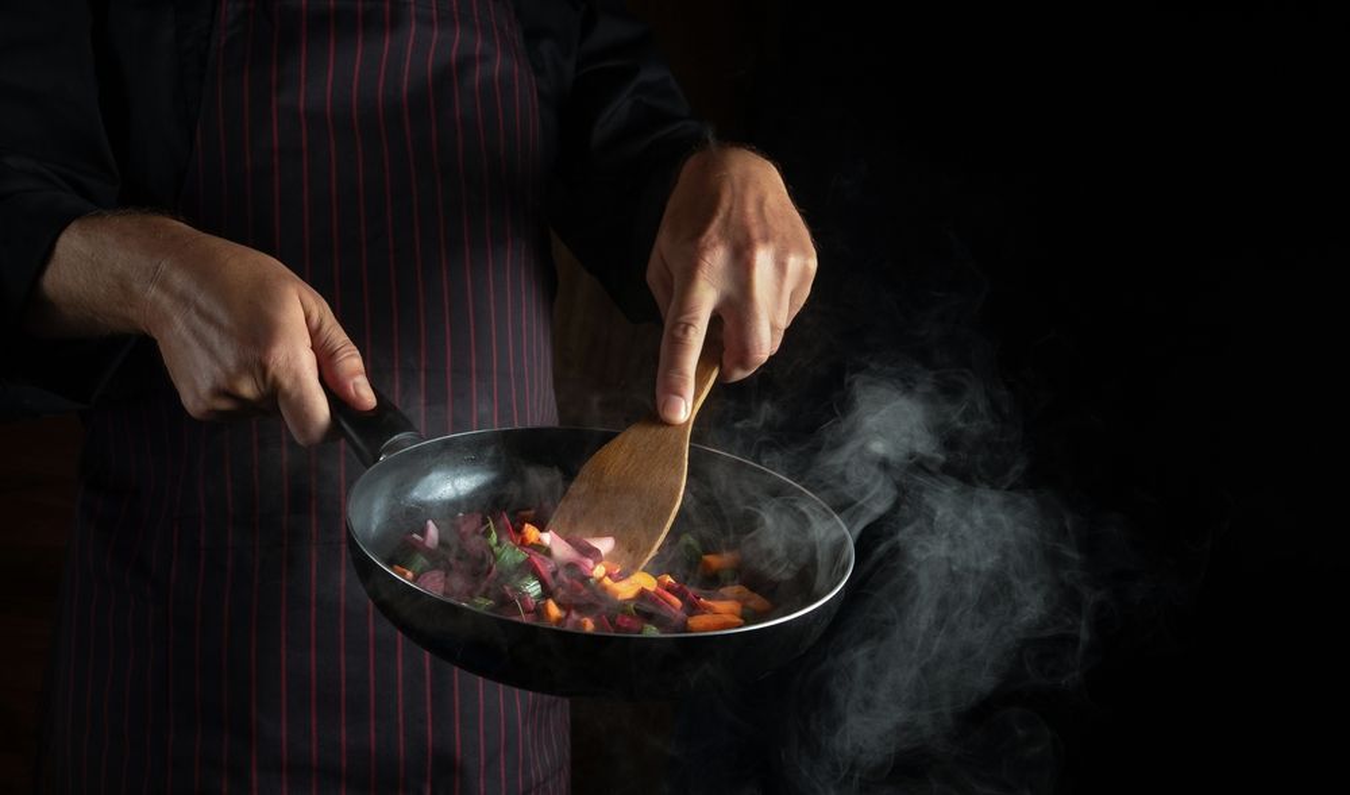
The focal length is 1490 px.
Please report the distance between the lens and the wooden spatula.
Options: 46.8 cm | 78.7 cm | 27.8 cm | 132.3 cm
78.7 cm
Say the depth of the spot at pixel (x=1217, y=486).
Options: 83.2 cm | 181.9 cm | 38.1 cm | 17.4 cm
83.2 cm
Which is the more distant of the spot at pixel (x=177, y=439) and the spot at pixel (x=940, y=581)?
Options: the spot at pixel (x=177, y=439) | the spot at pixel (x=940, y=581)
the spot at pixel (x=940, y=581)
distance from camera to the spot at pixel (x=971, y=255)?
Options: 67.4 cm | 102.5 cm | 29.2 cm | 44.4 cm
102.5 cm
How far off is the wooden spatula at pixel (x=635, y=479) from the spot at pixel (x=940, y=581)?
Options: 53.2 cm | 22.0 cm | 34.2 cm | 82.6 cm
34.2 cm
